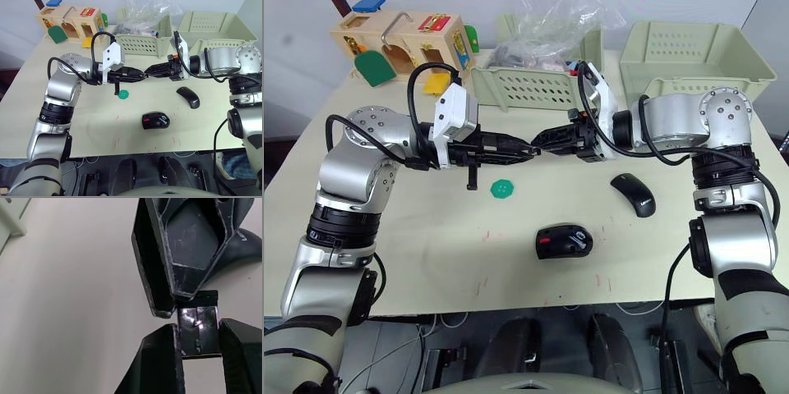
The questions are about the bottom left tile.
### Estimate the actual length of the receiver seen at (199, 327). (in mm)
16 mm

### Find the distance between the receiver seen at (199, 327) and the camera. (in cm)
9.5 cm

